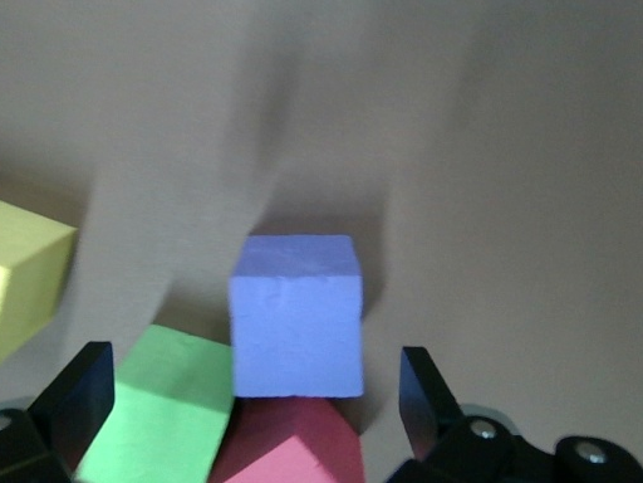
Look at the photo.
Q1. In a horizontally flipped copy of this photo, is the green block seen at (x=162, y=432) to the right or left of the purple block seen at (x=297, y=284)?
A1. right

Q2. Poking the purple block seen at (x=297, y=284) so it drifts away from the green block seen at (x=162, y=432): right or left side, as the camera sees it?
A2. left

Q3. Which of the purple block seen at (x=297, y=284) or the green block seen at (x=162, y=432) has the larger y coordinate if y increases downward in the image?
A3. the green block

